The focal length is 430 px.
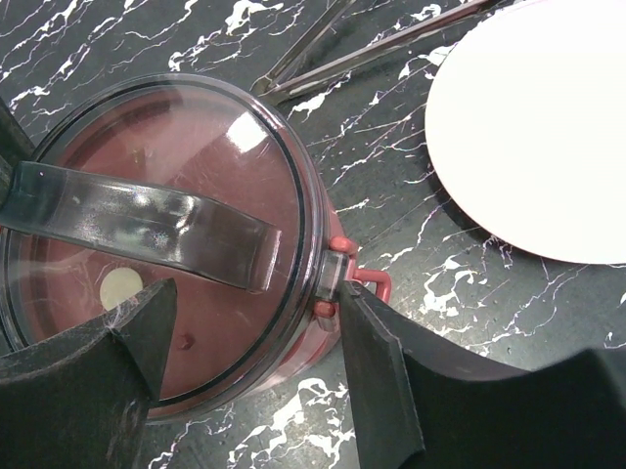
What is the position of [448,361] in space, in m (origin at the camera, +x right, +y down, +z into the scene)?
(0.024, 0.022, 0.076)

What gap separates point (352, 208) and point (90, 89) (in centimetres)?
29.9

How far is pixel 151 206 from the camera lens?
12.7 centimetres

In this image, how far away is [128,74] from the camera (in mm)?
410

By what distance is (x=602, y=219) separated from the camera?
0.291 metres

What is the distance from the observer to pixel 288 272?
14.8 cm

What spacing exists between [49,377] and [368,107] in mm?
332

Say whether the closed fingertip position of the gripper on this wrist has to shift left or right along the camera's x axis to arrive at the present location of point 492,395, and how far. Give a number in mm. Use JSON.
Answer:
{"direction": "right", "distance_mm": 40}

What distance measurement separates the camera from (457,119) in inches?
12.60

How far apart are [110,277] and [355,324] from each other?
0.109 meters

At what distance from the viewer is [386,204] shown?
1.098 ft

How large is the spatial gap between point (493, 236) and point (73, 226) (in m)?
0.277

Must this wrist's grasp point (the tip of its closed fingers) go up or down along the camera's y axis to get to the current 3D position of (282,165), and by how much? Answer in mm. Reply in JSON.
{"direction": "up", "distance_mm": 45}

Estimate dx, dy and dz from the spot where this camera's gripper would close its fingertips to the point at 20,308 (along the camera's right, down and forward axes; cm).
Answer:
(-10.3, 1.2, 2.0)

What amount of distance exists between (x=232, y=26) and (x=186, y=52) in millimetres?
51

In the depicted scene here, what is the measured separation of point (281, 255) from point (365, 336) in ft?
0.180

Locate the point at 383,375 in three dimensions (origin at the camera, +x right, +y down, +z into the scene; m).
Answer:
(0.014, 0.029, 0.087)

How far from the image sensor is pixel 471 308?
30.7 centimetres

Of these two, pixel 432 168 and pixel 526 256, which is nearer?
pixel 526 256

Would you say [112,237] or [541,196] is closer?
[112,237]

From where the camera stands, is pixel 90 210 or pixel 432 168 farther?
pixel 432 168

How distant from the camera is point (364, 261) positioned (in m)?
0.327

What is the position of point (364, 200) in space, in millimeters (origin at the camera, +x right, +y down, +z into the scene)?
(39, -26, 339)

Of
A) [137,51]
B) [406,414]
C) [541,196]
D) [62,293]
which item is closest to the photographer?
[406,414]

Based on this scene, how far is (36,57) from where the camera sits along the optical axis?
44.1 centimetres

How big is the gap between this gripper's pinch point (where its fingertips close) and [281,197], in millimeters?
36

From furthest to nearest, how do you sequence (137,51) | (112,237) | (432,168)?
(137,51), (432,168), (112,237)
